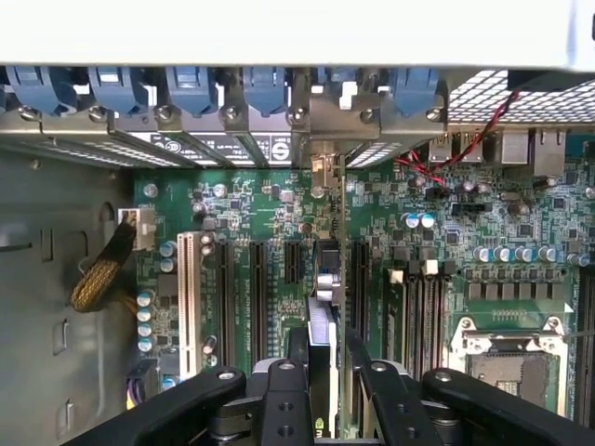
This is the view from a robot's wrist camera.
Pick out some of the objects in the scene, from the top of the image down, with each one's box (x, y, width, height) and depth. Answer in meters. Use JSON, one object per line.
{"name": "blue plastic clip", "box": [6, 66, 71, 50], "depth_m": 0.096}
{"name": "blue plastic clip", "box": [87, 67, 62, 48], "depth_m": 0.097}
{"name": "blue plastic clip", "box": [166, 67, 52, 50], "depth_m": 0.097}
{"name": "blue plastic clip", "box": [243, 67, 44, 50], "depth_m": 0.097}
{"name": "blue plastic clip", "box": [390, 68, 49, 49], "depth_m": 0.097}
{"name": "green motherboard", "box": [134, 156, 461, 261], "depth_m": 0.217}
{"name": "white expansion slot", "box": [177, 232, 25, 149], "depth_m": 0.210}
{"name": "black expansion slot", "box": [249, 241, 19, 126], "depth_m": 0.217}
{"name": "black memory slot", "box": [216, 241, 19, 125], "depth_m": 0.216}
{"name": "black expansion slot", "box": [284, 241, 17, 43], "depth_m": 0.218}
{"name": "black expansion slot", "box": [350, 241, 20, 102], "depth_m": 0.213}
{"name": "silver capacitor", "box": [537, 246, 20, 17], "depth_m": 0.217}
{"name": "silver capacitor", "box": [473, 246, 16, 17], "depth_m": 0.216}
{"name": "silver capacitor", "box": [514, 246, 19, 17], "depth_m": 0.217}
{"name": "silver capacitor", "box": [494, 246, 16, 16], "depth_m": 0.216}
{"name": "silver capacitor", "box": [567, 254, 23, 14], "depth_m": 0.216}
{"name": "silver capacitor", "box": [202, 335, 15, 20], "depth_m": 0.219}

